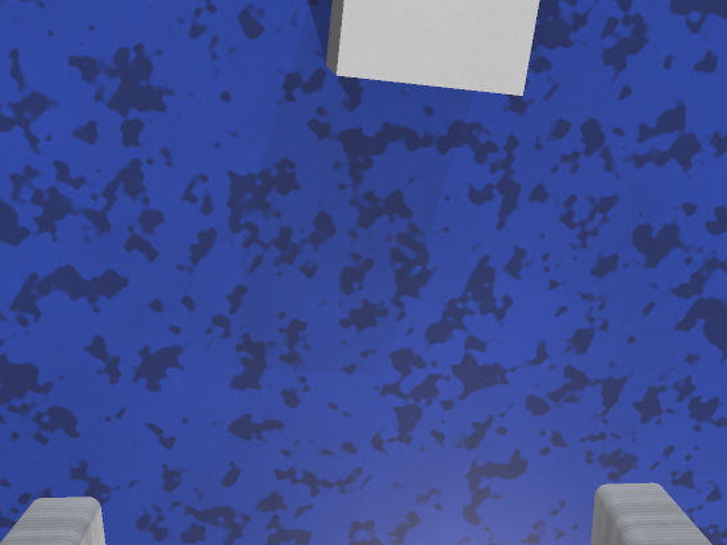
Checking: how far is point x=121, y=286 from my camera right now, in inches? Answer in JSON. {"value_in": 6.8}
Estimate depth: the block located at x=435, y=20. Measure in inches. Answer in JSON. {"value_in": 5.1}
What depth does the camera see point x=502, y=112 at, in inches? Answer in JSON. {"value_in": 6.7}
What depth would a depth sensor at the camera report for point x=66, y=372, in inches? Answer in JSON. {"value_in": 7.0}
